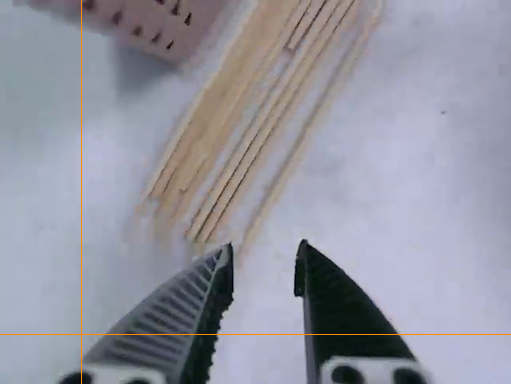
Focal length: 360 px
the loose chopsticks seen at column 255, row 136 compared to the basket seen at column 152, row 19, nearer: the basket
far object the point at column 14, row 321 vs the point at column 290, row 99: the point at column 14, row 321
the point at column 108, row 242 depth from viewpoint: 9.5 inches
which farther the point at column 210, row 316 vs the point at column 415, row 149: the point at column 415, row 149
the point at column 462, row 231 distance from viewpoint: 7.8 inches
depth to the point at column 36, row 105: 9.3 inches
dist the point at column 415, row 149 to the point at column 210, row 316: 6.0 inches
